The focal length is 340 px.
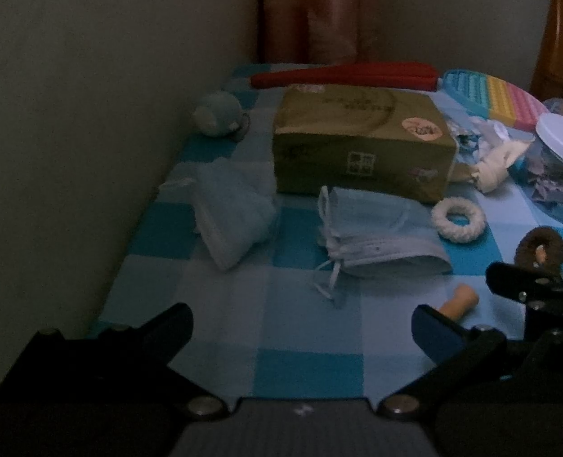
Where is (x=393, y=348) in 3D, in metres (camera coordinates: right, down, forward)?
(0.061, 0.067, 0.168)

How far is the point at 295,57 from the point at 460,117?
37.9 cm

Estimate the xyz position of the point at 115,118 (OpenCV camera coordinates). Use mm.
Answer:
(-116, -75, 202)

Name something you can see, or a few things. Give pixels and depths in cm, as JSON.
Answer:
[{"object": "tissue pack", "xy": [361, 141], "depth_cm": 21.9}]

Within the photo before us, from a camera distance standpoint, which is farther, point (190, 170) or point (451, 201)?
point (190, 170)

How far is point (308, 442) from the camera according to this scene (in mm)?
48

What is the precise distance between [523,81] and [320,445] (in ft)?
4.77

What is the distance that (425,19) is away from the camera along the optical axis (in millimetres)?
928

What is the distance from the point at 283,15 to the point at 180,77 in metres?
0.39

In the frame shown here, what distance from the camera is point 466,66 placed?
1.01 metres

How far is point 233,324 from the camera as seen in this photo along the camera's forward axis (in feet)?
0.60

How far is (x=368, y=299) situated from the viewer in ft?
0.63

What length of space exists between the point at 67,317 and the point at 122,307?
0.04m

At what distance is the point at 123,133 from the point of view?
8.45 inches

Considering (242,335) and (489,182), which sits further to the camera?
(489,182)

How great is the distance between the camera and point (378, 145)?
219 millimetres

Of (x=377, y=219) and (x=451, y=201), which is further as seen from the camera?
(x=451, y=201)

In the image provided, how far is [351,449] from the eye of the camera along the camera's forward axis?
0.150 ft
